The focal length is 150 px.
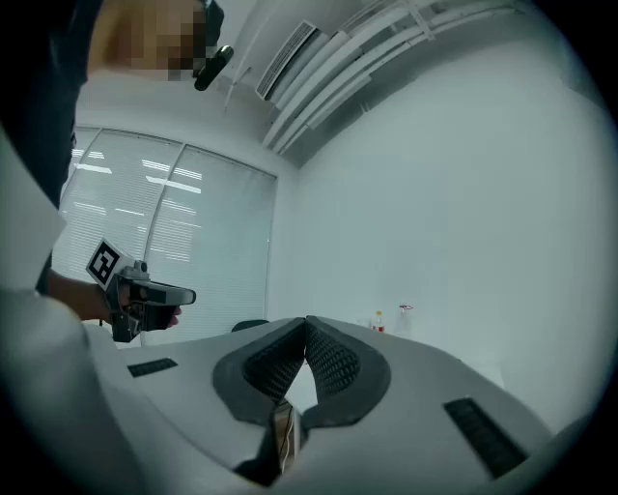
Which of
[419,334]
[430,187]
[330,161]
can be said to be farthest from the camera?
[330,161]

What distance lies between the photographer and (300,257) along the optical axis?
143.1cm

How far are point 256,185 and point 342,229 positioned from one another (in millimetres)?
1054

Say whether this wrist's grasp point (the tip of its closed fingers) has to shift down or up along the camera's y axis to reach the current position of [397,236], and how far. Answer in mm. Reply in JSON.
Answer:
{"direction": "up", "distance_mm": 105}

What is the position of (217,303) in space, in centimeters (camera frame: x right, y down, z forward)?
(-77.4, 48.6, 107.0)

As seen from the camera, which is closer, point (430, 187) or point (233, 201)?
point (430, 187)

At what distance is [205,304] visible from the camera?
39.66 inches

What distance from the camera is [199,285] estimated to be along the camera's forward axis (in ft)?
3.32

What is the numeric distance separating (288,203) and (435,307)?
1.60 meters

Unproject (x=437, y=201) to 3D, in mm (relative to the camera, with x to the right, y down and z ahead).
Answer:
(653, -224, 583)

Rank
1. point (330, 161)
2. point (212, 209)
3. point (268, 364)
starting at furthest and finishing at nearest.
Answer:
point (330, 161), point (212, 209), point (268, 364)

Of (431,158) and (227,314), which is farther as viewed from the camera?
(227,314)

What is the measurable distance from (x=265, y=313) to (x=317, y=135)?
218.3 centimetres

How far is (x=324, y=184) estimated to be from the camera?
4.385ft

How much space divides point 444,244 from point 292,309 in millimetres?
1349

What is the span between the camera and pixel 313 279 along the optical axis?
1232 mm

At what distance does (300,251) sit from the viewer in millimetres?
1447

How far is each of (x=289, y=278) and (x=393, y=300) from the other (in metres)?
1.03

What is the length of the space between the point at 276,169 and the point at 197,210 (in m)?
1.01

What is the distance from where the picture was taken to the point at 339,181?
1189 mm

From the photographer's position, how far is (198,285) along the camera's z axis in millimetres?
1006

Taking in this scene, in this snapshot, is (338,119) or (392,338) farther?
(338,119)

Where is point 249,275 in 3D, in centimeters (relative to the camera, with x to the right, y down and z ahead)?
(-55.0, 27.1, 127.6)

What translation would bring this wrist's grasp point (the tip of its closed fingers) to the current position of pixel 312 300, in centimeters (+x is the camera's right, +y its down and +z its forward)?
(3.3, 41.0, 108.5)

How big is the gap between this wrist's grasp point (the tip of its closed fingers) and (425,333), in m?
0.80

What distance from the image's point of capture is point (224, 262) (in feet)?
3.83

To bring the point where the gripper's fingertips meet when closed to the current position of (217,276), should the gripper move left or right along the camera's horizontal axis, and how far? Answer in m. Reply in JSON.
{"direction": "left", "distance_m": 0.774}
